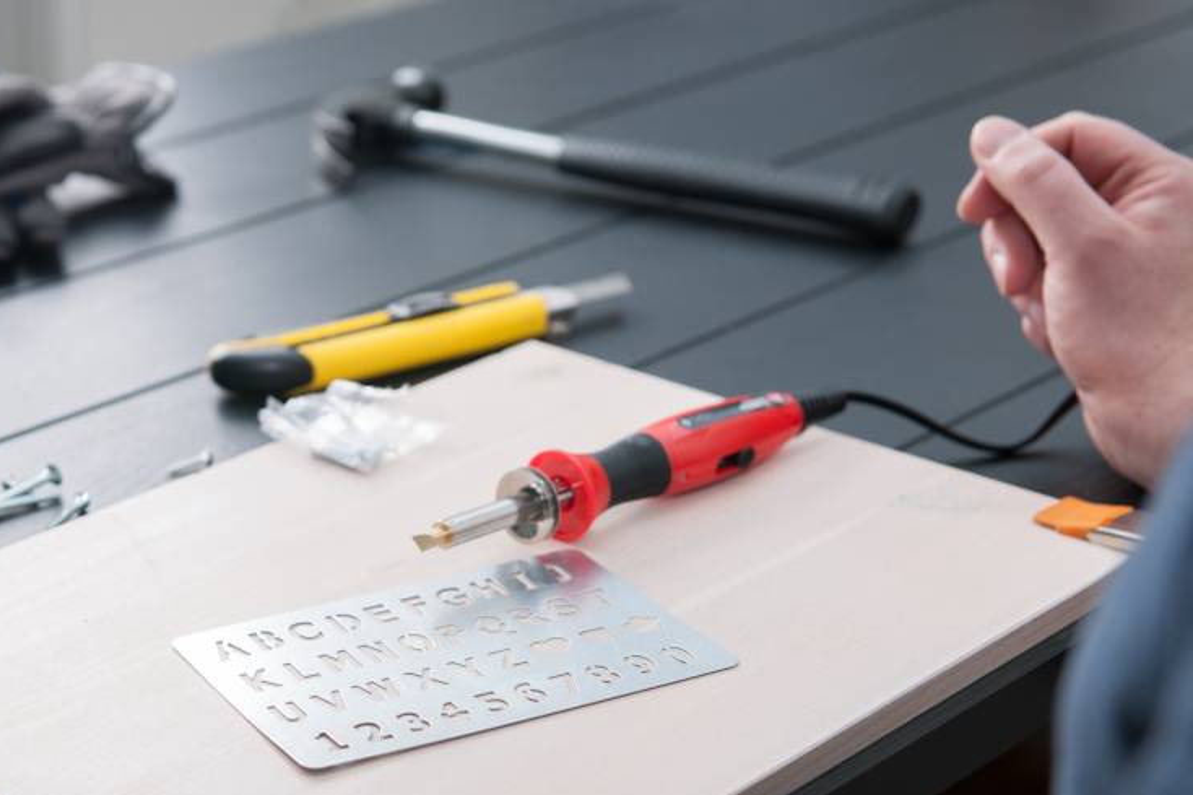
Report the depth value at the black rubber hammer grip.
Answer:
About 1.36 m.
0.5 m: is the yellow utility knife farther than that from the camera? Return a boolean.
Answer:
True
How do the surface at (928, 646) and the hammer compare, which is closer to the camera?
Answer:
The surface at (928, 646).
Now find how far the black rubber hammer grip seen at (748, 186) is from the yellow utility knife seen at (405, 334).
Answer:
About 0.22 m.
